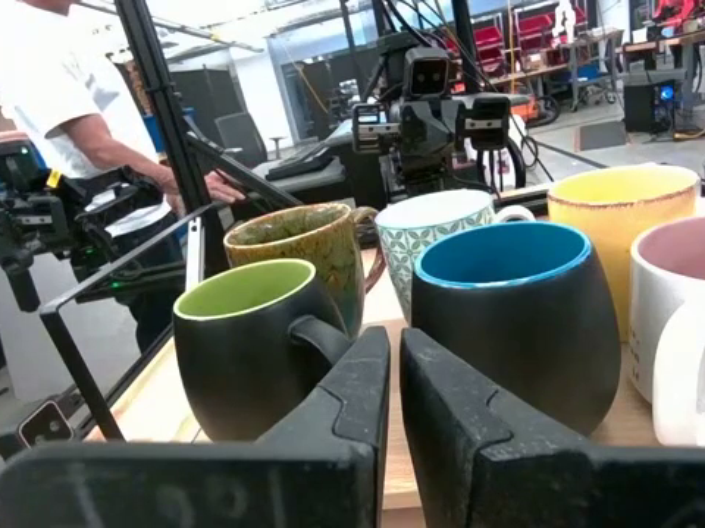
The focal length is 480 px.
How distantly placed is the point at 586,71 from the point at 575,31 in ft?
1.619

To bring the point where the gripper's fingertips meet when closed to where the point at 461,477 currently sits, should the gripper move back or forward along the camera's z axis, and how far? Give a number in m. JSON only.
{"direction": "back", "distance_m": 0.048}

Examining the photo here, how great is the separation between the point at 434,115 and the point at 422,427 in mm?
512

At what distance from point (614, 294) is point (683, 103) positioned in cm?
563.5

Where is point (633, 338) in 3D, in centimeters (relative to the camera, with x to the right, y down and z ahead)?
(16.5, 4.3, 27.6)

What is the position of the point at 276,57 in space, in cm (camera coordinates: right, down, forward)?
(-79.7, -217.7, 503.6)

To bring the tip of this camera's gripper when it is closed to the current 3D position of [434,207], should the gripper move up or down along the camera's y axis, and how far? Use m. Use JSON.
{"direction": "up", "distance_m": 0.064}

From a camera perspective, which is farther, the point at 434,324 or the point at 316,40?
the point at 316,40

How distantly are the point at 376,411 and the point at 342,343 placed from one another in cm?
17.8

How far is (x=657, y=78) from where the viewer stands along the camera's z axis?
4744 mm

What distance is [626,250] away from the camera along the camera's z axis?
0.963 feet

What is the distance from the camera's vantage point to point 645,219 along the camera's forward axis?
11.20 inches

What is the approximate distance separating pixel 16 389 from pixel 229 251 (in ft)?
11.419

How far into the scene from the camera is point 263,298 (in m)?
0.331

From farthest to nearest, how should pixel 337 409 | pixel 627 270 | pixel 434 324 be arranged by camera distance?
pixel 627 270
pixel 434 324
pixel 337 409

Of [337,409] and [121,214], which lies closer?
[337,409]

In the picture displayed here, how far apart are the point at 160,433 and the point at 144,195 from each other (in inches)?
32.12

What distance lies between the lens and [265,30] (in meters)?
4.871

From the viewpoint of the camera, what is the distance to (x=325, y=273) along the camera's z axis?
350 mm

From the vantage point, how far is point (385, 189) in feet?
4.032

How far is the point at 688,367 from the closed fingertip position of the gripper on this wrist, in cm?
16.5

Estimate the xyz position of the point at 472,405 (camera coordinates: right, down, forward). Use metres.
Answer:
(0.017, 0.020, 0.068)

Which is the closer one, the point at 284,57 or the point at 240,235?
the point at 240,235

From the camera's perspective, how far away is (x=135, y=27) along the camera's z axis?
702mm

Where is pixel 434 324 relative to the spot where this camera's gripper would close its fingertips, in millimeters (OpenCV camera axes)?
(29, 11, 126)

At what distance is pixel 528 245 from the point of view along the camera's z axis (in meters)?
0.280

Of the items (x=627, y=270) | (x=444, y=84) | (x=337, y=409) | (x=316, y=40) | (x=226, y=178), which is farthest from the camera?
(x=316, y=40)
